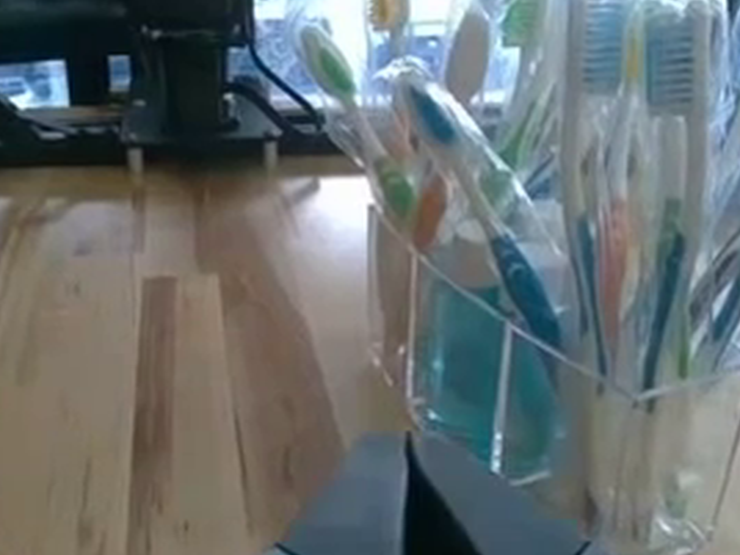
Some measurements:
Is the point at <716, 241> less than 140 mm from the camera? no
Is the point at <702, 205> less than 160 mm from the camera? no
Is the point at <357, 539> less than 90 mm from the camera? yes
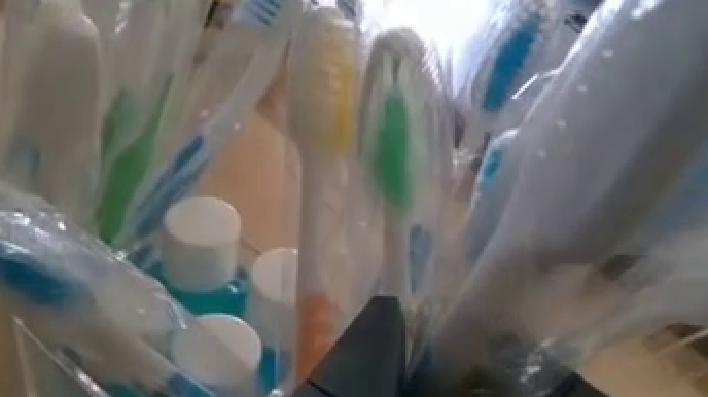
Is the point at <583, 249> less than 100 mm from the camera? yes
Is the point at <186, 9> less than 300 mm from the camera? yes
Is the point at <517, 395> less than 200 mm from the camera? yes
